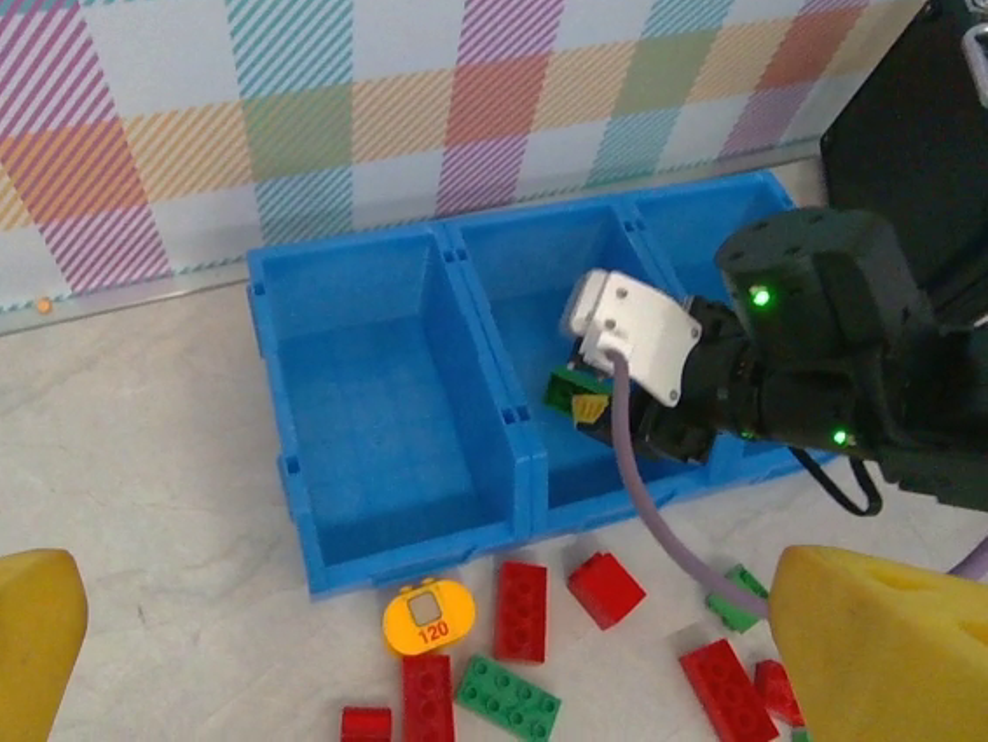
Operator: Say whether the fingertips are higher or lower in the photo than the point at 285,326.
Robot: lower
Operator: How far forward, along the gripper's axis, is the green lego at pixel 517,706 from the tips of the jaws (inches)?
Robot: 8.7
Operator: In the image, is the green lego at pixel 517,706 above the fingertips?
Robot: no
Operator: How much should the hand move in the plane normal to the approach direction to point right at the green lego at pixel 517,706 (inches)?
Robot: 2.5 right, then 13.6 down
